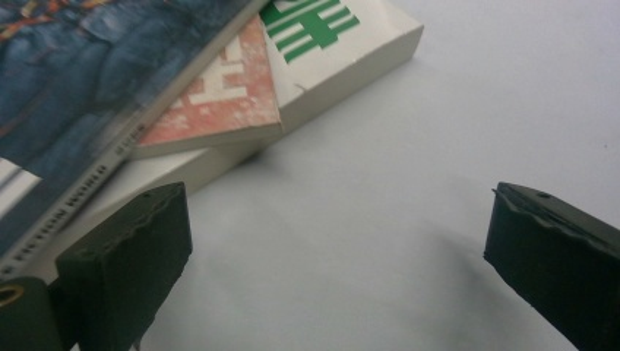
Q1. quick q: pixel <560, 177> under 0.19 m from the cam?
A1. yes

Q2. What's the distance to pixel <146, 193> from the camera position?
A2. about 0.079 m

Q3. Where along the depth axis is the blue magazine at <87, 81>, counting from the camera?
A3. about 0.099 m

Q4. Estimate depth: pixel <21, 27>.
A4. about 0.112 m

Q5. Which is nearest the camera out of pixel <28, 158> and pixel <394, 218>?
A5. pixel <28, 158>

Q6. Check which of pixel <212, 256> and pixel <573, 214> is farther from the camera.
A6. pixel <212, 256>

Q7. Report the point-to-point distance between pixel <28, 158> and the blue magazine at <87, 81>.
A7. about 0.029 m

